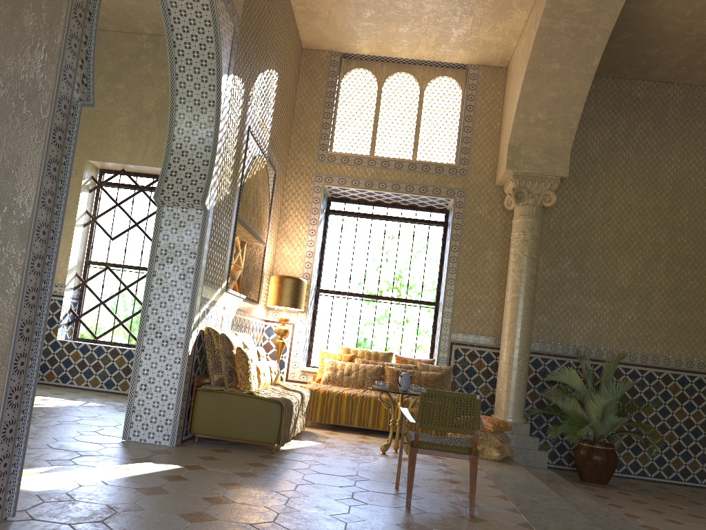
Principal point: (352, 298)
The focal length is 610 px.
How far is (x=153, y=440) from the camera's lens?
7.84m

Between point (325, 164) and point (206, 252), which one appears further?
point (325, 164)

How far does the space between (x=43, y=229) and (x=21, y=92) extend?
942 millimetres

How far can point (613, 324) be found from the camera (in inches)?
496

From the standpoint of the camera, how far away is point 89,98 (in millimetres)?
4798

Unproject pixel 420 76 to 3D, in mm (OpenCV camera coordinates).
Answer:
(1508, -4945, 13556)

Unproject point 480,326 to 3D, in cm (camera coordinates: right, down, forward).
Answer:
(267, 56, 1273)

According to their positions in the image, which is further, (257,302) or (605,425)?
(257,302)

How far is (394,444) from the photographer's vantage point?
9.62 m

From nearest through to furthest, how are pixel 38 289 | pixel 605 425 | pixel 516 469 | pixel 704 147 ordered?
pixel 38 289
pixel 516 469
pixel 605 425
pixel 704 147

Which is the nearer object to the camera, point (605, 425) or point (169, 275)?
point (169, 275)

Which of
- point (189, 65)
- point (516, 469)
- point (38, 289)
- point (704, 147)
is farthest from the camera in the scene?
point (704, 147)

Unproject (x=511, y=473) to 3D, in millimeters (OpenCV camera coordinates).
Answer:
(2329, 2568, 8987)

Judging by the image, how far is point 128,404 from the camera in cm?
788

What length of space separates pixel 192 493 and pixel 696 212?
38.5ft

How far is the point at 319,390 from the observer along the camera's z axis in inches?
453

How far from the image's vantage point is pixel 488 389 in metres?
12.6

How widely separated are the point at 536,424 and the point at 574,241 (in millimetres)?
3889

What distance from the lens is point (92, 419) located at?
9.23 m

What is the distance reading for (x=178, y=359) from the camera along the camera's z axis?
792 centimetres

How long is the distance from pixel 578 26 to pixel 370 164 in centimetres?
480

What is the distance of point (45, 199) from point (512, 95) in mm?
9936

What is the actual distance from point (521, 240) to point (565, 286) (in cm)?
163
